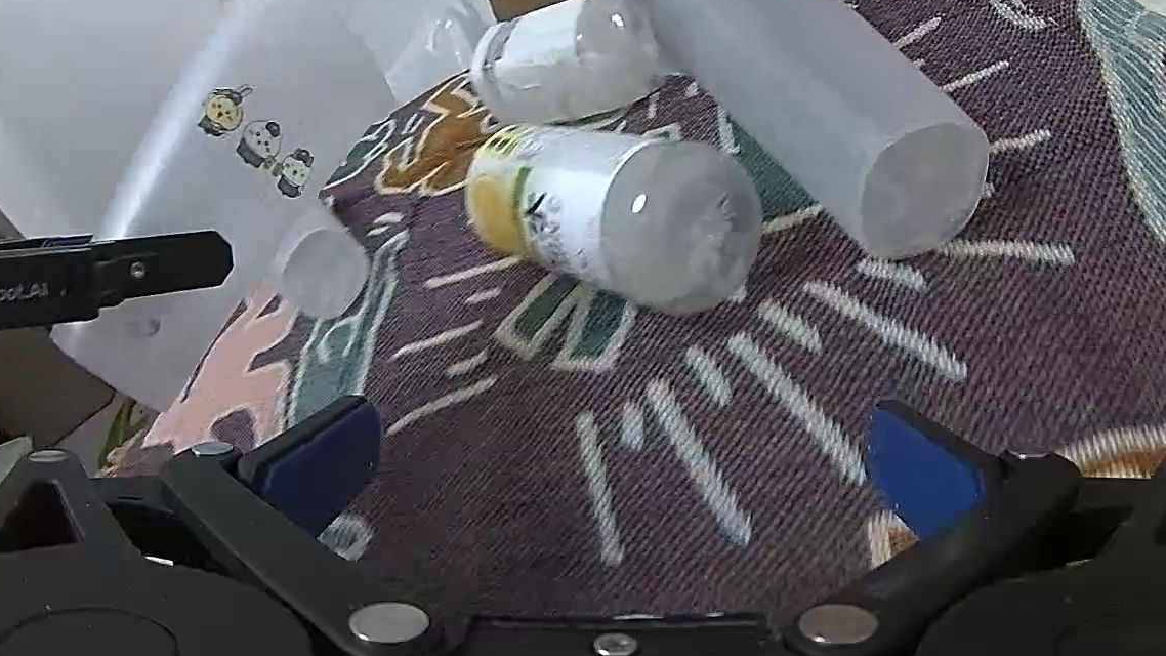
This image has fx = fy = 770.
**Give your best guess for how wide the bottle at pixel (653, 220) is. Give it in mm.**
56 millimeters.

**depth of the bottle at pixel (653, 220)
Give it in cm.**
26.2 centimeters.

